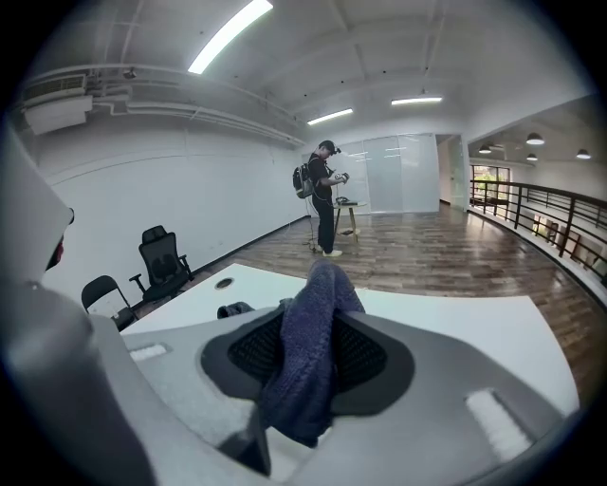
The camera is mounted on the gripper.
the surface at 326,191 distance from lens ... 5.7 feet.
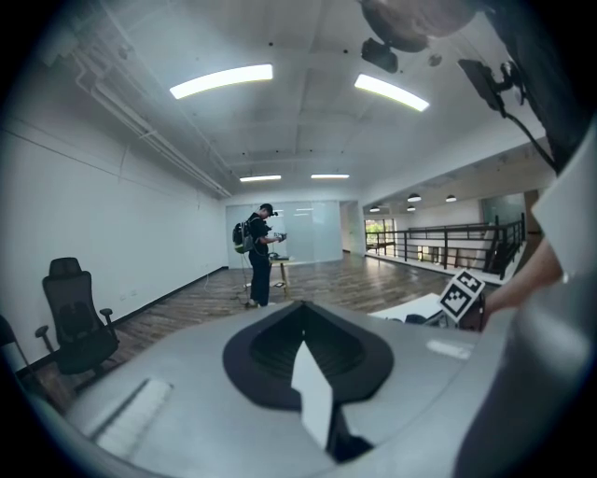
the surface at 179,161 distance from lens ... 6.7 feet.
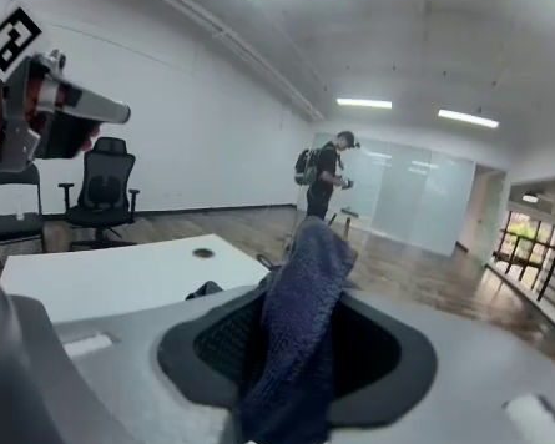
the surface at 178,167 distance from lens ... 8.5 feet.
